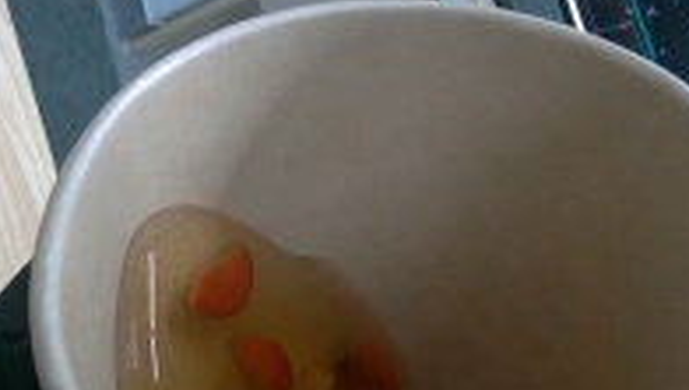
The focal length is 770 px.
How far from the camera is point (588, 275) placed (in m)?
0.104

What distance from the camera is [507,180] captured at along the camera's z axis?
0.111 meters

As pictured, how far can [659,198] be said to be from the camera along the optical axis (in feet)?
0.302

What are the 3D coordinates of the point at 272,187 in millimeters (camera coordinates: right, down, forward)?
(-10, -1, 110)

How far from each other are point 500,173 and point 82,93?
143.8cm

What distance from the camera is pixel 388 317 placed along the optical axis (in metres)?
0.134

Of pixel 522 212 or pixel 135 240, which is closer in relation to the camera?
pixel 135 240

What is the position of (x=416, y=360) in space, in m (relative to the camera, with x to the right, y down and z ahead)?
(0.013, 0.030, 0.138)

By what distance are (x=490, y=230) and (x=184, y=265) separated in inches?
1.87

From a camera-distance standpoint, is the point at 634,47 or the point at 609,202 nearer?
the point at 609,202

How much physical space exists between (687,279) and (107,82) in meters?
1.542

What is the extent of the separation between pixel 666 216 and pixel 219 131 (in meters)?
0.055

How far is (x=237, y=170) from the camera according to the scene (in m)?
0.102

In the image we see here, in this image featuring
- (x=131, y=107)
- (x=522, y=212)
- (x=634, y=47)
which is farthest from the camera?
(x=634, y=47)

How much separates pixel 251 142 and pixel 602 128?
0.045 metres

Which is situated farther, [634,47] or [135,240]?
[634,47]

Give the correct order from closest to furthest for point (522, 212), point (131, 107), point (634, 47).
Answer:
point (131, 107) < point (522, 212) < point (634, 47)

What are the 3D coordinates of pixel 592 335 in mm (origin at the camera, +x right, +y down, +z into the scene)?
(34, 19, 105)

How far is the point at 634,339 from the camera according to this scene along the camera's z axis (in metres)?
0.096

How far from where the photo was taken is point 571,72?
0.316ft

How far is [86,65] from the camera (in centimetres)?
147.8

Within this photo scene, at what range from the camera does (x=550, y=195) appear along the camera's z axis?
107 mm

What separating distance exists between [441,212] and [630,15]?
1.702 metres
